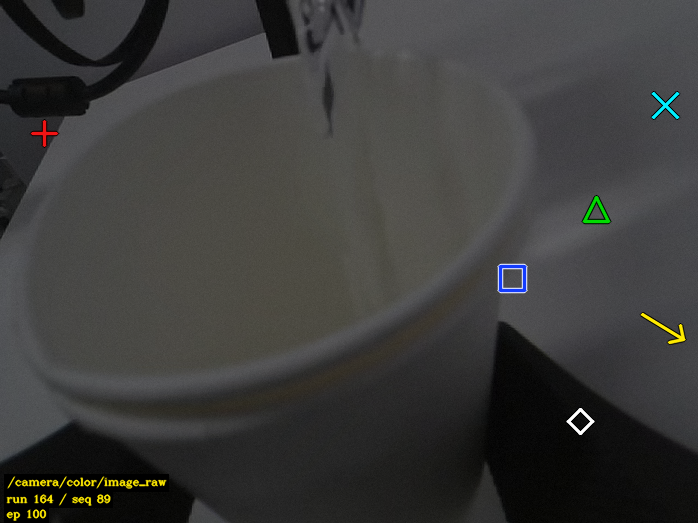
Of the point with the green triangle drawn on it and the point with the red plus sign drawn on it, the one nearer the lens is the point with the green triangle drawn on it.
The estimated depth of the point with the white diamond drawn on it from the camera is 0.07 metres.
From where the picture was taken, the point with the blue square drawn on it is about 0.22 metres away.
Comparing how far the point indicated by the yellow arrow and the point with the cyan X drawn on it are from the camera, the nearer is the point indicated by the yellow arrow.
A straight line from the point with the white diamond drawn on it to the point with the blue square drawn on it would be 0.15 metres long.
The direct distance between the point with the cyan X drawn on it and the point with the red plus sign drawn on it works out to 0.67 metres.
